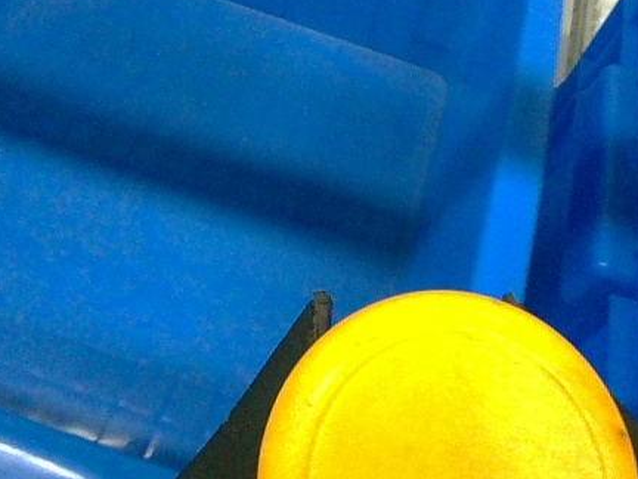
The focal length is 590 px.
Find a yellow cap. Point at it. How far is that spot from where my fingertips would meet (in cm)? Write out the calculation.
Where the fingertips would meet: at (411, 322), depth ≈ 10.1 cm
Yellow cap: at (445, 408), depth ≈ 6.3 cm
Forward = object depth - fingertip depth = 6.3 - 10.1 = -3.8 cm
Right of the fingertips ≈ 0.0 cm
Down from the fingertips ≈ 0.1 cm
Total distance = sqrt(forward^2 + right^2 + down^2) = sqrt((-3.8)^2 + 0.0^2 + 0.1^2) = 3.8 cm
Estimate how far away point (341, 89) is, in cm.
40.4
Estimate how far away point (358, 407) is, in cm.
6.4
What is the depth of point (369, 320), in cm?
6.9
